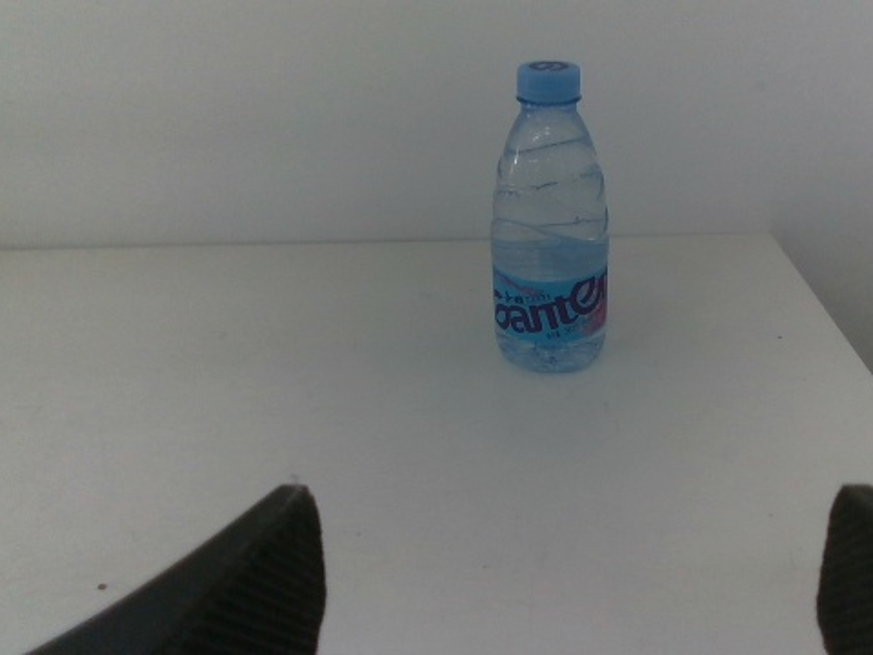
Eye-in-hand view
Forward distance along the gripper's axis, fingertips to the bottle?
12.2 inches

